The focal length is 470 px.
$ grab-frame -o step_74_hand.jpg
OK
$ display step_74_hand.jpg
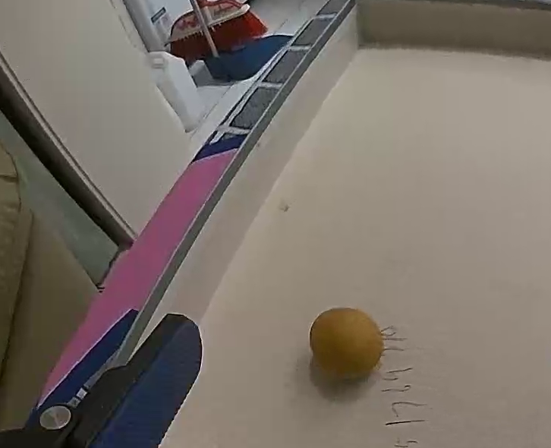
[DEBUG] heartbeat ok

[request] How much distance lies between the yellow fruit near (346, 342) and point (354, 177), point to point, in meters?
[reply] 0.096 metres
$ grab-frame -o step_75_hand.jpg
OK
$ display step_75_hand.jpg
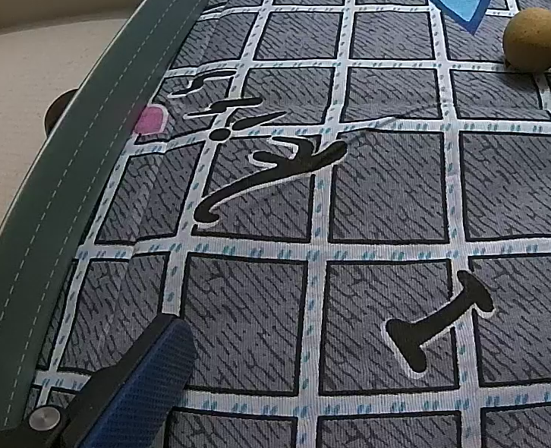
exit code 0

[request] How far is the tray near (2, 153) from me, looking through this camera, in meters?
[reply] 0.179 metres
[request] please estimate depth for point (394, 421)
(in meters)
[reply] 0.102 metres
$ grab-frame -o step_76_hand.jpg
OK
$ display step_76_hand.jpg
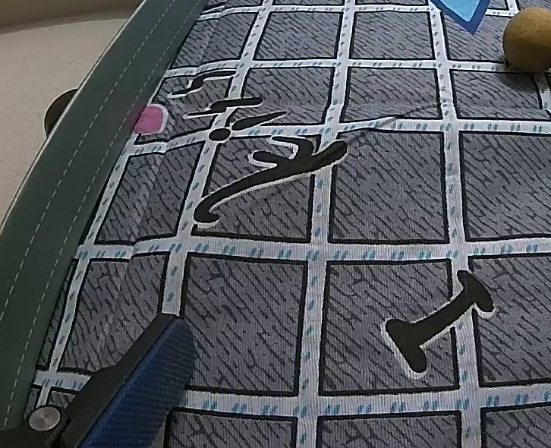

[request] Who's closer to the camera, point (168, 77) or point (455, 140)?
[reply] point (455, 140)
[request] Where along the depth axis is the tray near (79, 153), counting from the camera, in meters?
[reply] 0.139 metres
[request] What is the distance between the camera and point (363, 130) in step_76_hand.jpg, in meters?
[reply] 0.151 metres
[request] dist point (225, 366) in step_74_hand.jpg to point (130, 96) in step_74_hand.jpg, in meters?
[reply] 0.870 metres
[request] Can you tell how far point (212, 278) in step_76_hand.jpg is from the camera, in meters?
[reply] 0.131 metres
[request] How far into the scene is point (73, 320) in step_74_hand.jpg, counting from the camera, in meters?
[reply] 0.588 metres
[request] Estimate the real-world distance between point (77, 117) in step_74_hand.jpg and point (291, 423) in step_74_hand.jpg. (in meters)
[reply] 0.835 metres
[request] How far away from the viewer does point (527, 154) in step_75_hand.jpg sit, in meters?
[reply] 0.134 metres
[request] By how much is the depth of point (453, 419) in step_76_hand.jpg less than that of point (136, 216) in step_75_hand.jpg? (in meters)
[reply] 0.049 metres
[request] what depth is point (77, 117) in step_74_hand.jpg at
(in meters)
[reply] 0.845 metres
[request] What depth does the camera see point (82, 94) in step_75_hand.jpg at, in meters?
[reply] 0.134 metres
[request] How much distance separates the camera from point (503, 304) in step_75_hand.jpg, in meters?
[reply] 0.111 metres
